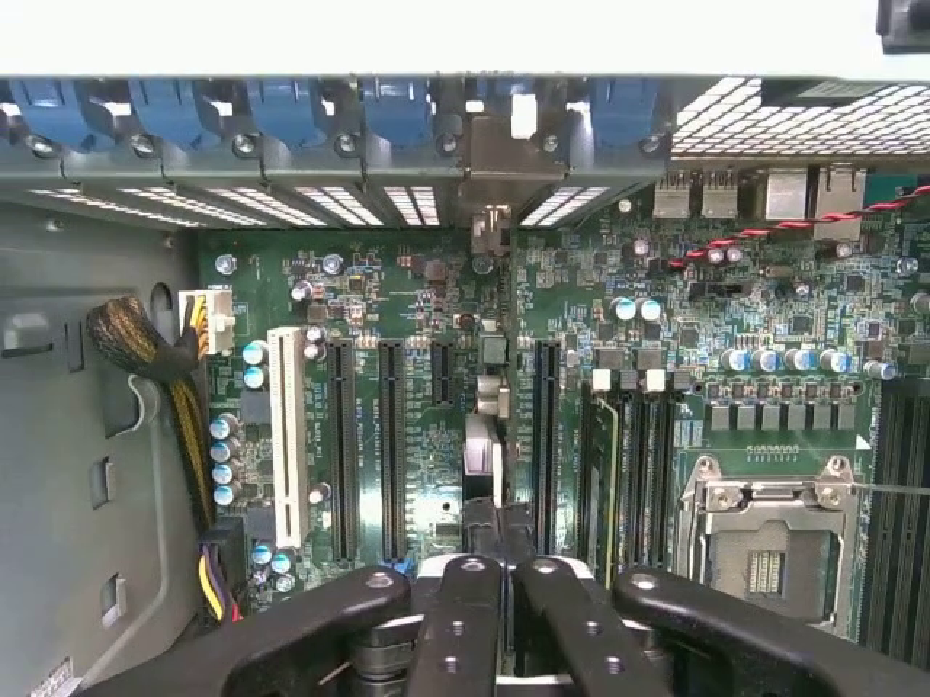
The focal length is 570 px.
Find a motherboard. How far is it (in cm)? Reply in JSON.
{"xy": [679, 414], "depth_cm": 23.2}
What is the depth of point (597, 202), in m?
0.155
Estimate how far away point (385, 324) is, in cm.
22.6
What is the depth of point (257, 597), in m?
0.234
